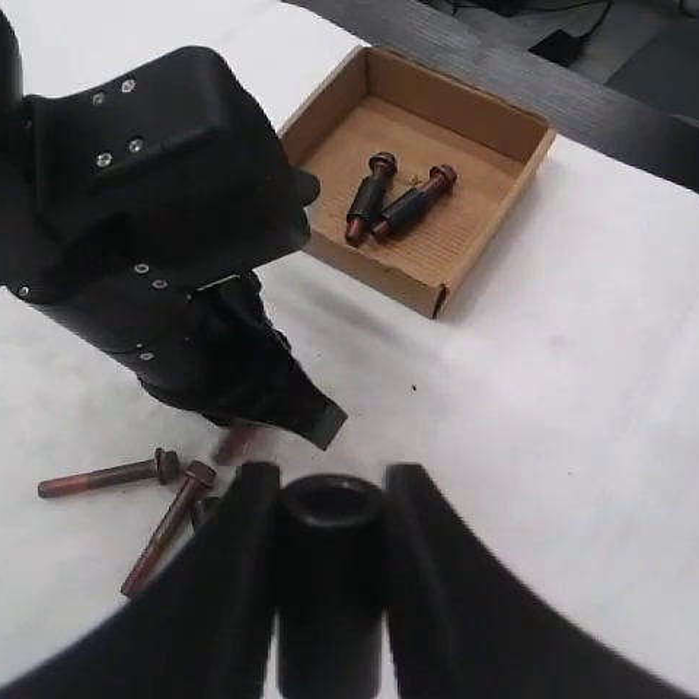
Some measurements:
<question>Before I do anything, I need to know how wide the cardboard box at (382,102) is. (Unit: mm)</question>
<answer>157 millimeters</answer>
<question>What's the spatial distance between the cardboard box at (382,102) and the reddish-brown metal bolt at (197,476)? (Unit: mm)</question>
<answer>315 millimeters</answer>
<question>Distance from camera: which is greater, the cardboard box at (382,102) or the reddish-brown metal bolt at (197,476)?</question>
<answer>the cardboard box</answer>
